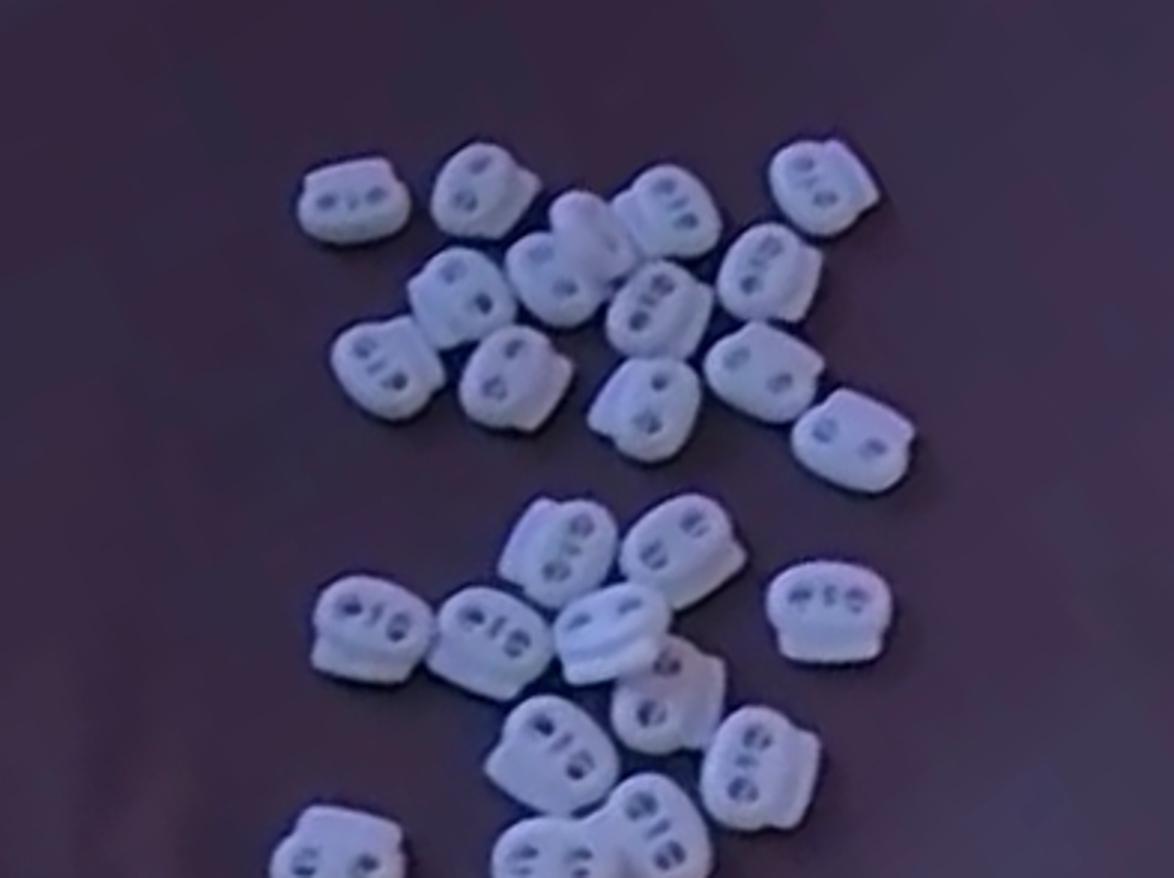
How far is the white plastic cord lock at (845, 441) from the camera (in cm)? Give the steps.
Edges: (799, 418), (908, 470)
True size ~ 2.4 cm
Size in pixels = sqrt((908 - 799)**2 + (470 - 418)**2) = 121 px
Focal length ~ 1980 px
Distance = focal length * true size / size in pixels = 1980 * 2.4 / 121 = 39.3 cm
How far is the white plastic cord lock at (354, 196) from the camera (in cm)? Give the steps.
Edges: (296, 203), (411, 203)
True size ~ 2.4 cm
Size in pixels = 411 - 296 = 115 px
Distance = focal length * true size / size in pixels = 1980 * 2.4 / 115 = 41.3 cm
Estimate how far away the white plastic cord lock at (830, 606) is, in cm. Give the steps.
Edges: (765, 612), (894, 612)
True size ~ 2.4 cm
Size in pixels = 894 - 765 = 129 px
Distance = focal length * true size / size in pixels = 1980 * 2.4 / 129 = 36.8 cm
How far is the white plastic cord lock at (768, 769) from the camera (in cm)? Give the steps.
Edges: (760, 706), (760, 831)
True size ~ 2.2 cm
Size in pixels = 831 - 706 = 125 px
Distance = focal length * true size / size in pixels = 1980 * 2.2 / 125 = 34.8 cm
